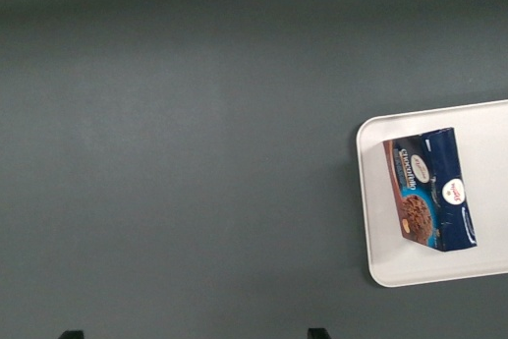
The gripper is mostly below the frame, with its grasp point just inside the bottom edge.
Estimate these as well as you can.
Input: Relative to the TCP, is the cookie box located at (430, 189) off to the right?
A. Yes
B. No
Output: A.
